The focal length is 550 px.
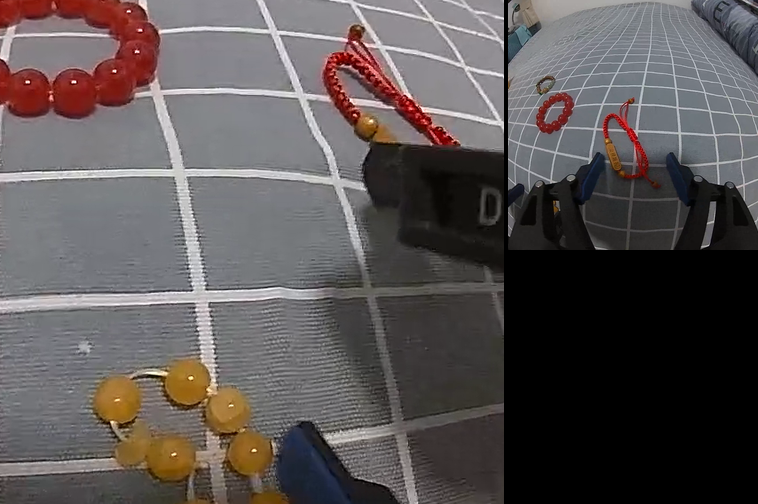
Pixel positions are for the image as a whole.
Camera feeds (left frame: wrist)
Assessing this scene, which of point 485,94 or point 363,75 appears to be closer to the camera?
point 363,75

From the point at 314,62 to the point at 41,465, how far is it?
0.539 ft

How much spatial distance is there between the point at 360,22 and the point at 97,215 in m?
0.162

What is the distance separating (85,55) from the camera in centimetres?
16.9

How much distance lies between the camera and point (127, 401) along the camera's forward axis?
10.8 cm

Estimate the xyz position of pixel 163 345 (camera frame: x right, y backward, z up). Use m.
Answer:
(-0.020, -0.120, -0.021)

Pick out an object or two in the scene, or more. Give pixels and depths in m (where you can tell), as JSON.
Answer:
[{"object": "red bead bracelet", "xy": [54, 50]}, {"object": "yellow bead bracelet", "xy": [207, 482]}, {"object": "gold tube", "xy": [368, 129], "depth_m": 0.177}]

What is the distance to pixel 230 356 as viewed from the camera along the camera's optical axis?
124 millimetres

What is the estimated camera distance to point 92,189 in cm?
13.6

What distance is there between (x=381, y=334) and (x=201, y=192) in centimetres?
6.1

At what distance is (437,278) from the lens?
15.8cm

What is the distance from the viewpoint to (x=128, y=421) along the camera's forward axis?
10.7cm

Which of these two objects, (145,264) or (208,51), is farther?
(208,51)

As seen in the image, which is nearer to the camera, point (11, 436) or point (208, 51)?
point (11, 436)

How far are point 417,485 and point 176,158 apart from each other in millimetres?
108

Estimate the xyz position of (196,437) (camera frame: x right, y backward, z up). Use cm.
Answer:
(-1.1, -11.2, -3.9)

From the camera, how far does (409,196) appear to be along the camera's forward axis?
0.329ft

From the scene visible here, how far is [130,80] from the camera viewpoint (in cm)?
15.8
